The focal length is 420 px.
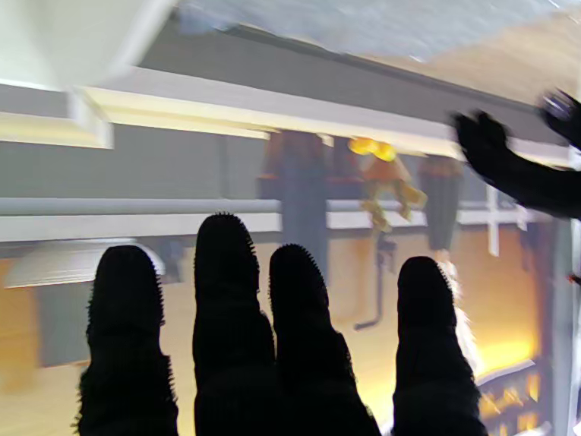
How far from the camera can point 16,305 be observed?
449 millimetres

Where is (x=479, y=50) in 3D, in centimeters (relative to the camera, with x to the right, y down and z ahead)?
(27.0, -23.8, 57.8)

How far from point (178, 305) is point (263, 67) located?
0.35 metres

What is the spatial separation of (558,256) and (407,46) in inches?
30.70

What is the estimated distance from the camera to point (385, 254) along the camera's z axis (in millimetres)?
713

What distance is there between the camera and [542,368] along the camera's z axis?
100.6 centimetres

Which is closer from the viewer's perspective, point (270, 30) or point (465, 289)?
point (270, 30)

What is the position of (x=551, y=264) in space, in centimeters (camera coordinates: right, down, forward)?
(67.6, 12.1, 101.7)

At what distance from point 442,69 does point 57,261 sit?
2.060 feet

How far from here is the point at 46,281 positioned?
0.46 m

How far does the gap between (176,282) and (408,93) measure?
523 millimetres

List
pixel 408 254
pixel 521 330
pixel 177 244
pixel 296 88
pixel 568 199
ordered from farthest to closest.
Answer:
pixel 521 330
pixel 408 254
pixel 296 88
pixel 177 244
pixel 568 199

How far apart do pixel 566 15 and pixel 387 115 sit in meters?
0.32

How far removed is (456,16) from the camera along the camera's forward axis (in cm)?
47.2

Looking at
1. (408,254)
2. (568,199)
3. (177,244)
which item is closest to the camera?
(568,199)

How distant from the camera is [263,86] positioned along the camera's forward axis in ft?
1.98

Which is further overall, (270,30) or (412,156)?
(412,156)

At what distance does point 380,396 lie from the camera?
71.3cm

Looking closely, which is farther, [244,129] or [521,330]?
[521,330]

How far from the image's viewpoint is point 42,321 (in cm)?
46.0

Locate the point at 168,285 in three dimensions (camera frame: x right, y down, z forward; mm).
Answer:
(-149, 84, 526)

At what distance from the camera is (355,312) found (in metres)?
0.68

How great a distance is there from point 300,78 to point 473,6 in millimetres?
265
